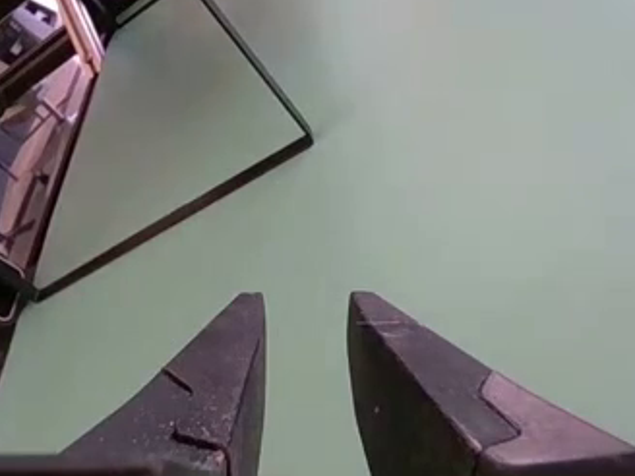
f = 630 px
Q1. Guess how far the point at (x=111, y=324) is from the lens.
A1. around 0.319 metres

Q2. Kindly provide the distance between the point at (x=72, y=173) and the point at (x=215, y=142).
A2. around 0.177 metres

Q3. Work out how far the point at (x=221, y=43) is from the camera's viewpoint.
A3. around 0.478 metres

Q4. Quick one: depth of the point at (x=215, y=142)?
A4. around 0.379 metres

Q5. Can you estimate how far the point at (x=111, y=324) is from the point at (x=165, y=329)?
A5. around 0.046 metres

